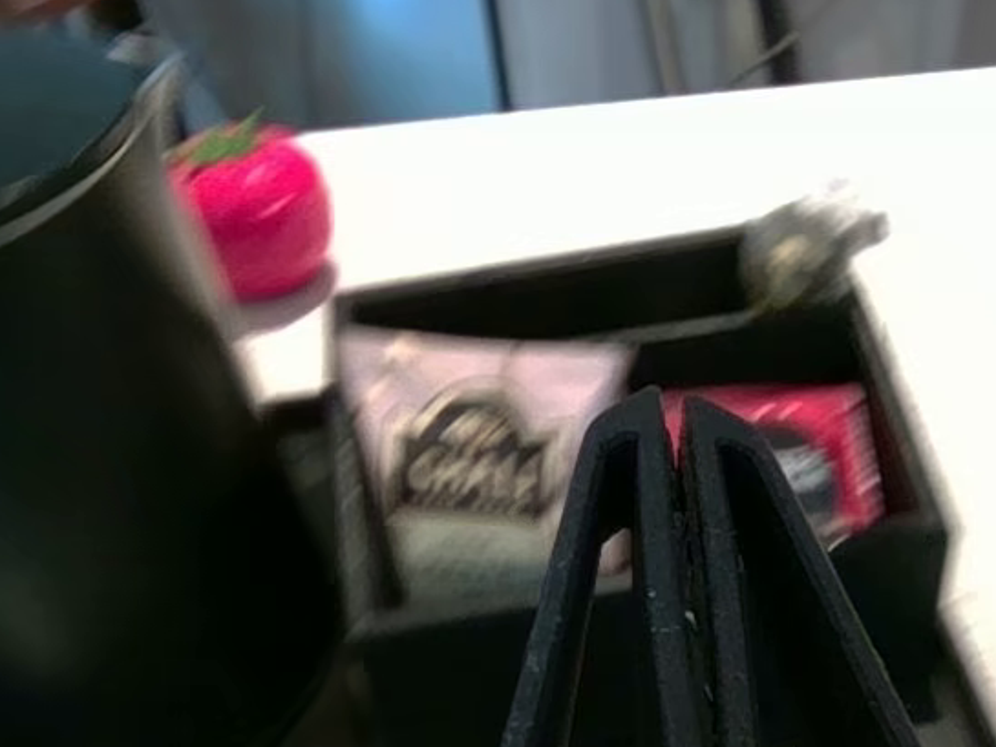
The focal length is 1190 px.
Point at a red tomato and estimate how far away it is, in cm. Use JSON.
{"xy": [247, 178], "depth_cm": 50.8}
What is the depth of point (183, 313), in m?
0.293
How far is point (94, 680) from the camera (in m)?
0.313
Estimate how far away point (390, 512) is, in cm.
35.2
